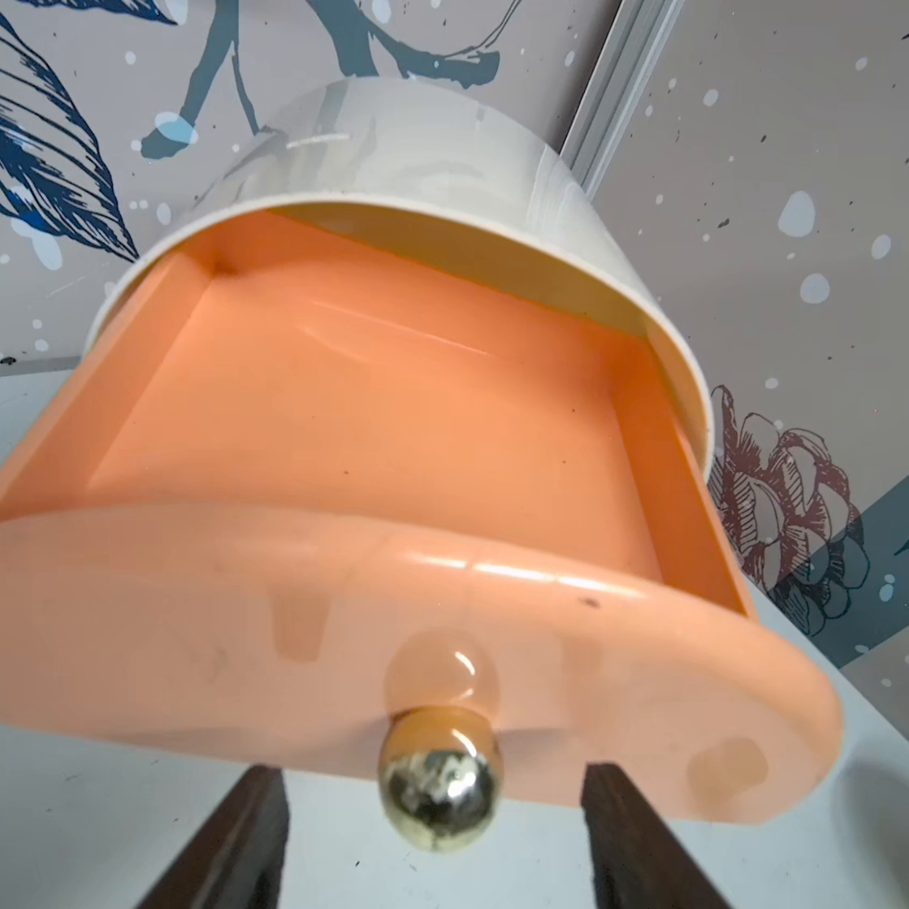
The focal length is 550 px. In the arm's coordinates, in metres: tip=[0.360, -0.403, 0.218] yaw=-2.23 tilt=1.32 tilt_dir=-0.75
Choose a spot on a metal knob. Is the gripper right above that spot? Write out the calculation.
Metal knob: pixel (440, 759)
Spot straight below the gripper: (438, 784)
Offset right in the picture ≈ 0.000 m
Offset up in the picture ≈ 0.002 m
Picture right, in the arm's axes = (cos(yaw), sin(yaw)) = (cos(-2.23), sin(-2.23)) = (-0.612, -0.790)
Picture up, in the arm's axes = (-sin(yaw), cos(yaw)) = (0.790, -0.612)
Move = offset right * picture right + offset up * picture up = 0.000 * (-0.612, -0.790) + 0.002 * (0.790, -0.612) = (0.002, -0.001) m
New position = tip + move = (0.360, -0.403) + (0.002, -0.001) = (0.362, -0.404) m
Length of the move = sqrt(0.002^2 + (-0.001)^2) = 0.002 m
Lined up (within 0.02 m)? 0.002 < 0.02, so yes
